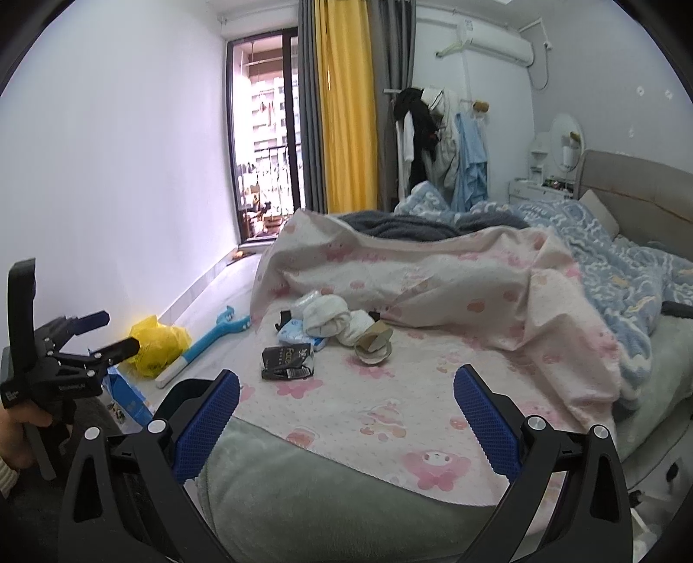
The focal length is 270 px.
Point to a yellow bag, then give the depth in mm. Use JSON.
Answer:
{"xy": [158, 344], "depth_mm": 935}

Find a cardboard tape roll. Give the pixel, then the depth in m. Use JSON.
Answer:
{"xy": [375, 344], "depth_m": 0.382}

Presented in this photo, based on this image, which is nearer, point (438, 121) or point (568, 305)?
point (568, 305)

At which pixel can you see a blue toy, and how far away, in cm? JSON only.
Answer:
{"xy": [205, 341], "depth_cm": 113.3}

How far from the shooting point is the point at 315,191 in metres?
2.030

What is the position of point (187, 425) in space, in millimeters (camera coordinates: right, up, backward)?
(-54, -45, -70)

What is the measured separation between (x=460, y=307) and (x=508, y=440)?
373 mm

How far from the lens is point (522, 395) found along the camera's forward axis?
0.929 ft

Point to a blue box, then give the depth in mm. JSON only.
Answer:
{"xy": [128, 396], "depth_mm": 587}

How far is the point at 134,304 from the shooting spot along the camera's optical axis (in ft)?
3.361

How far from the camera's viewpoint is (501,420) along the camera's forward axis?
73 millimetres

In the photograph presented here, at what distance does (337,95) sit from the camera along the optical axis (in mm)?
1687

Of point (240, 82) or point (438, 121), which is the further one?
point (240, 82)

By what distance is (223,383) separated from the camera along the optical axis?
9.6 cm

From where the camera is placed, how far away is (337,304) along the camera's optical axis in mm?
409

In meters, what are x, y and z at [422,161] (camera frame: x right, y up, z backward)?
(0.575, 0.974, -1.761)

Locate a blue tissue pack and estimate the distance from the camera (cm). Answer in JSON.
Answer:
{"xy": [299, 332], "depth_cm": 42.5}

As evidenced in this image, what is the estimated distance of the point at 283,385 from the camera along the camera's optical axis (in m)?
0.334

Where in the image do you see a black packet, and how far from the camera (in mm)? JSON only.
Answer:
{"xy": [287, 362], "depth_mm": 353}

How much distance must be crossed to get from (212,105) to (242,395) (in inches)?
94.93

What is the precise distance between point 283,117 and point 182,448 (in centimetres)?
340.2

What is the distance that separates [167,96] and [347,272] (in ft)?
5.715

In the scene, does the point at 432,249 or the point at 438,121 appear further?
the point at 438,121
